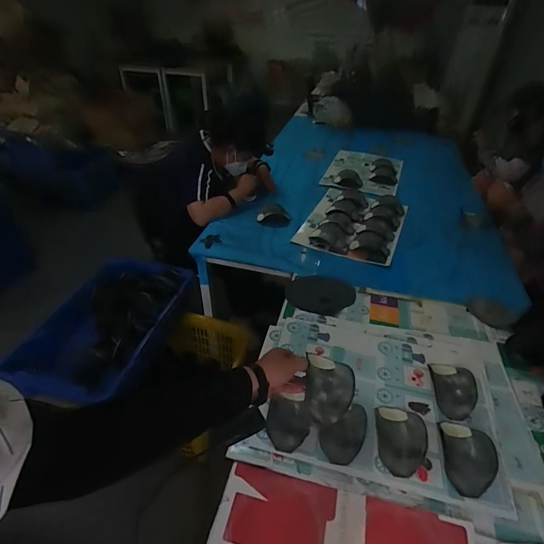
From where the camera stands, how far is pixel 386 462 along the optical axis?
0.726m

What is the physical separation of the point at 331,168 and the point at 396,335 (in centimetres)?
129.6

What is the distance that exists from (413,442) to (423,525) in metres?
0.152

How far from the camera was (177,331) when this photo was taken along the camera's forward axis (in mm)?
1609

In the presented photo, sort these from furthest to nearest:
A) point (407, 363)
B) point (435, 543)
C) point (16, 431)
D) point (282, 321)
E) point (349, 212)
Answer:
point (349, 212) → point (282, 321) → point (407, 363) → point (435, 543) → point (16, 431)

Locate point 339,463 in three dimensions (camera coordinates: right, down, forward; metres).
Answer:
(0.144, 0.407, 0.718)

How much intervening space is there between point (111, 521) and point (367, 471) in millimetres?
490

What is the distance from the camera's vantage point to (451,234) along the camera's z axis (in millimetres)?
1591

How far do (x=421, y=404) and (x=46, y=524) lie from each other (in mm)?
783

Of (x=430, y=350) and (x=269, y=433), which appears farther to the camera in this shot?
(x=430, y=350)

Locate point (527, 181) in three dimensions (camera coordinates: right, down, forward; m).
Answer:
(1.323, -0.467, 1.749)

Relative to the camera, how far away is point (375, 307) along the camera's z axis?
110.4cm

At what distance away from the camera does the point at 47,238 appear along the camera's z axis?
1675 millimetres

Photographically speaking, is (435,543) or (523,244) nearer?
(435,543)

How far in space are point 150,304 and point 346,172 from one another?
134.1 cm

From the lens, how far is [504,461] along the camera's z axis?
0.750m

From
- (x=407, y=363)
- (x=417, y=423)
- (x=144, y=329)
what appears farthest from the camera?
(x=144, y=329)

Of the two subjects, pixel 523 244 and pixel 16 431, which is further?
pixel 523 244

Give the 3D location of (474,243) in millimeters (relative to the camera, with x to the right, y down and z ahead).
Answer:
(941, -132, 1571)

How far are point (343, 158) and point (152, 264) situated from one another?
139.9cm

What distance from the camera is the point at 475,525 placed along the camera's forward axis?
0.641 m

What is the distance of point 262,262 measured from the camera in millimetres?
1305

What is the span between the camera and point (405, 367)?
3.013ft
